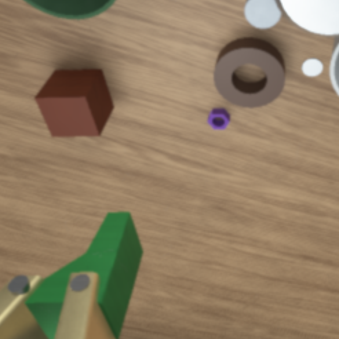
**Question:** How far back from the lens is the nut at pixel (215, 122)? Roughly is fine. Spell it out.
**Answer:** Eighteen inches

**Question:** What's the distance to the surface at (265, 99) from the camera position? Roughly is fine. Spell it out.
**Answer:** Sixteen inches

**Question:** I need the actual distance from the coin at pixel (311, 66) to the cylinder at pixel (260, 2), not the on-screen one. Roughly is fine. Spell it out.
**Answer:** Four inches

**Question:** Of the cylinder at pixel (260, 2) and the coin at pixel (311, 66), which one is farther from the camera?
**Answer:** The coin

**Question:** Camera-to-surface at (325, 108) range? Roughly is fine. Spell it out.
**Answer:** Sixteen inches

